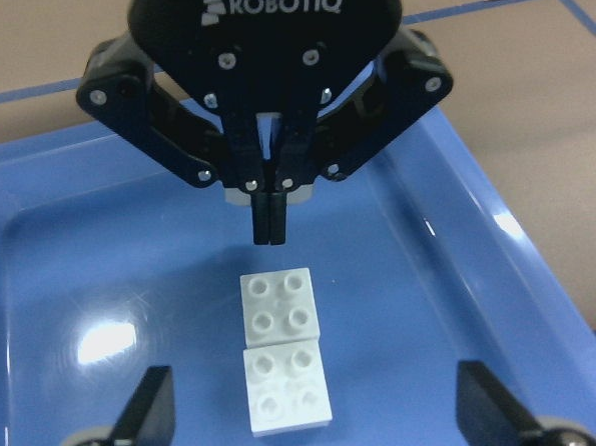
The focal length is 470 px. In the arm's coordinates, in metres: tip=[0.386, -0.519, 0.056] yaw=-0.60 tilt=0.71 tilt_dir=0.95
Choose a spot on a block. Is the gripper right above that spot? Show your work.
Block: at (287, 395)
Going straight down, the gripper lands at: (305, 397)
Error right in the picture ~ -0.008 m
Error up in the picture ~ 0.001 m
Picture right, in the arm's axes = (cos(yaw), sin(yaw)) = (cos(-0.60), sin(-0.60)) = (0.825, -0.565)
Picture up, in the arm's axes = (-sin(yaw), cos(yaw)) = (0.565, 0.825)
Move = error right * picture right + error up * picture up = -0.008 * (0.825, -0.565) + 0.001 * (0.565, 0.825) = (-0.006, 0.005) m
Goal = tip + move = (0.386, -0.519) + (-0.006, 0.005) = (0.380, -0.514) m
Distance to move = sqrt((-0.006)**2 + 0.005**2) = 0.008 m
Lined up (within 0.02 m)? 0.008 < 0.02, so yes
